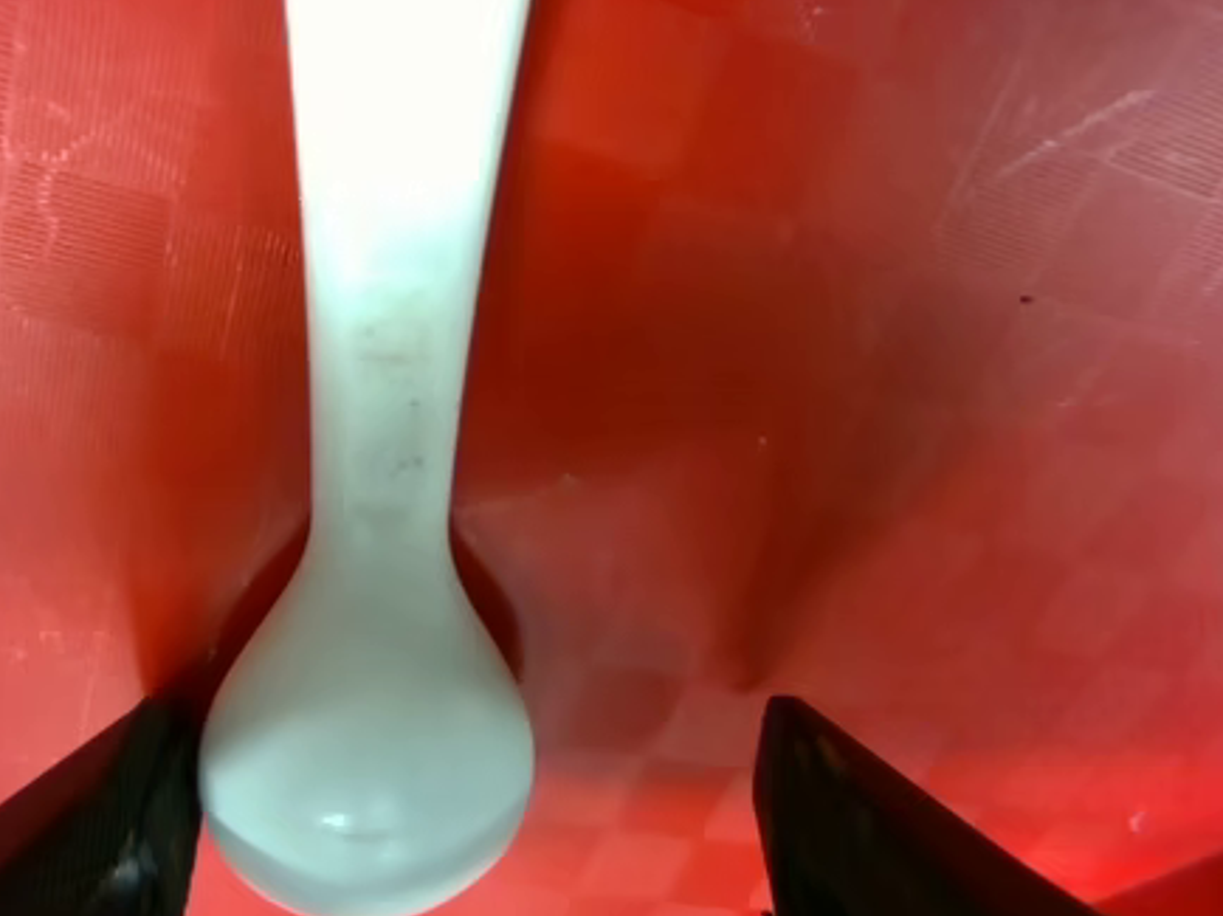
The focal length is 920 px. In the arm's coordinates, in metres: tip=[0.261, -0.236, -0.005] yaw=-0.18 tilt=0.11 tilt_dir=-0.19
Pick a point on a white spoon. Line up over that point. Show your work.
White spoon: at (370, 751)
Where the gripper would land: (471, 743)
Gap right in the picture ≈ -0.009 m
Gap up in the picture ≈ 0.007 m
Picture right, in the arm's axes = (cos(yaw), sin(yaw)) = (cos(-0.18), sin(-0.18)) = (0.984, -0.179)
Picture up, in the arm's axes = (-sin(yaw), cos(yaw)) = (0.179, 0.984)
Move = gap right * picture right + gap up * picture up = -0.009 * (0.984, -0.179) + 0.007 * (0.179, 0.984) = (-0.008, 0.008) m
Goal = tip + move = (0.261, -0.236) + (-0.008, 0.008) = (0.253, -0.228) m
Length of the move = sqrt((-0.008)^2 + 0.008^2) = 0.011 m
Lined up before the move (within 0.02 m)? 0.011 < 0.02, so yes
